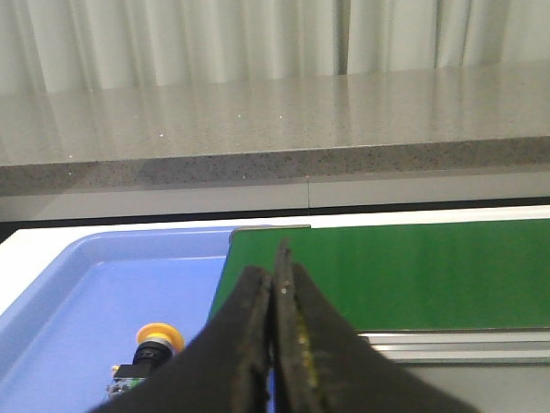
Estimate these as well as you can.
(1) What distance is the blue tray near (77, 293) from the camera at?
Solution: Approx. 48 centimetres
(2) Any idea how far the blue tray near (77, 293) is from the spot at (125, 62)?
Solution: Approx. 74 centimetres
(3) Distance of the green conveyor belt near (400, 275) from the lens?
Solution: Approx. 36 centimetres
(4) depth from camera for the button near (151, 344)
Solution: Approx. 35 centimetres
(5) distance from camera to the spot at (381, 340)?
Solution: Approx. 30 centimetres
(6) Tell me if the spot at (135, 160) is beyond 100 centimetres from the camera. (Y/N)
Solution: N
